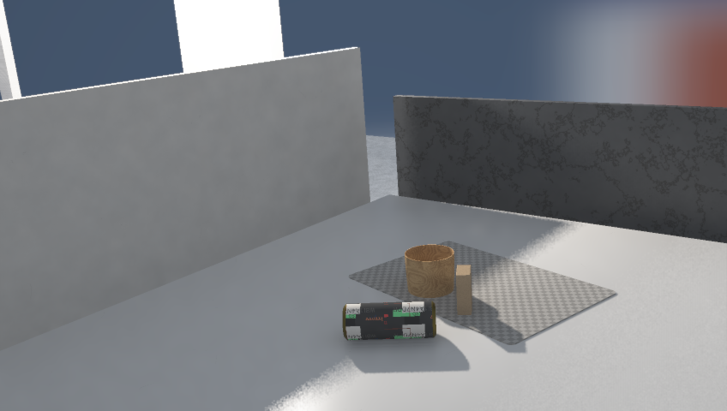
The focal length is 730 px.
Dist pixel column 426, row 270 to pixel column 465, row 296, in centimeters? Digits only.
9.1
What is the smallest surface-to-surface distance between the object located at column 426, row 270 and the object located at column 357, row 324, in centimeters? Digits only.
10.5
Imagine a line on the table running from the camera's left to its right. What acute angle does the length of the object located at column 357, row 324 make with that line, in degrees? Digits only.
4
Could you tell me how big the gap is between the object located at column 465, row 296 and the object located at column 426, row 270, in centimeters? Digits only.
3.6
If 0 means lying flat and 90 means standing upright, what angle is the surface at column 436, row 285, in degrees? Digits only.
87
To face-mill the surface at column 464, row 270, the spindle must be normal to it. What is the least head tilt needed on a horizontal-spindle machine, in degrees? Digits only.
90
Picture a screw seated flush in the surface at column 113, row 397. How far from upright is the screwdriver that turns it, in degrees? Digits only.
0
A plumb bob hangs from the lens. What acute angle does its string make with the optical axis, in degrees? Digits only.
74
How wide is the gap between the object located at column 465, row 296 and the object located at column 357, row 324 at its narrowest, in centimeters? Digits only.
5.2
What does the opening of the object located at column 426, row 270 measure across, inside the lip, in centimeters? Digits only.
8.0
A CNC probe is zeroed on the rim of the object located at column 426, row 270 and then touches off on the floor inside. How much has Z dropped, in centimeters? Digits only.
6.1
